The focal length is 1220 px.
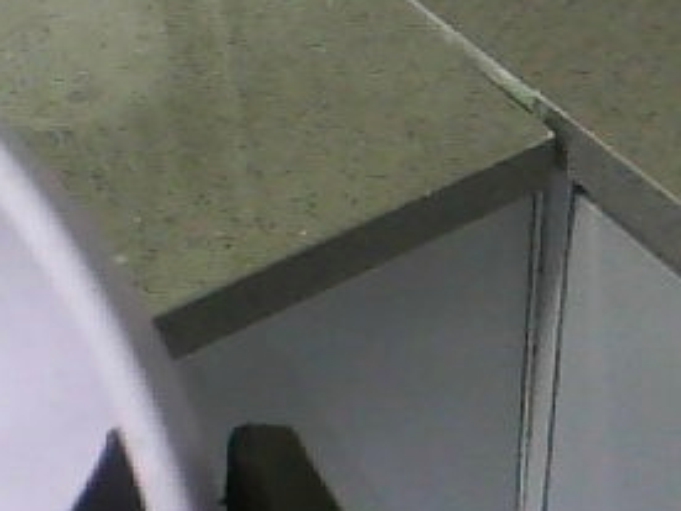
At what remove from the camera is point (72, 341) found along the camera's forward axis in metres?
0.134

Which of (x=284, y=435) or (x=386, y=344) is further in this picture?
(x=386, y=344)

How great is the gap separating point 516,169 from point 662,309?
0.375 ft

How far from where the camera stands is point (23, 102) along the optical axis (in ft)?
2.453

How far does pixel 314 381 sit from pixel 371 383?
53 mm

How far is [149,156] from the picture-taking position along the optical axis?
2.298 feet

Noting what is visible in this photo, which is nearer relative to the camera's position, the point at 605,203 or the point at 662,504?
the point at 605,203

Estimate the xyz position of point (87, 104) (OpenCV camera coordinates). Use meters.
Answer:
(-0.156, -0.093, 0.742)

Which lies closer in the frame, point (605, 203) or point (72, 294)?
point (72, 294)

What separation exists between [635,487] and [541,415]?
0.100 metres

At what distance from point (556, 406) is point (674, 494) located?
0.120m

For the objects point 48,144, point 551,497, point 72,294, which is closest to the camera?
point 72,294

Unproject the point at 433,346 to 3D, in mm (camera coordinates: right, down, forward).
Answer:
(59, 59, 807)

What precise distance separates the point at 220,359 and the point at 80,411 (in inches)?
21.63

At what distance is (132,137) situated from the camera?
2.344 feet

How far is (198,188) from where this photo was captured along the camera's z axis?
2.224ft

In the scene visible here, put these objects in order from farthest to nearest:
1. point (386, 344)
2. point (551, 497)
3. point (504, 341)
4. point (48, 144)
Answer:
1. point (551, 497)
2. point (504, 341)
3. point (386, 344)
4. point (48, 144)

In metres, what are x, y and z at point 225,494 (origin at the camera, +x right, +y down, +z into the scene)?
(-0.010, 0.020, 0.104)

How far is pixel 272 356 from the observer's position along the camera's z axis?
28.02 inches

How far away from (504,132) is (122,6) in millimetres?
288

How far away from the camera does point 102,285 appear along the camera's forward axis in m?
0.104

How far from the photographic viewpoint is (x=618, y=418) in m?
0.816

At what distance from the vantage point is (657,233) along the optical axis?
0.668 metres
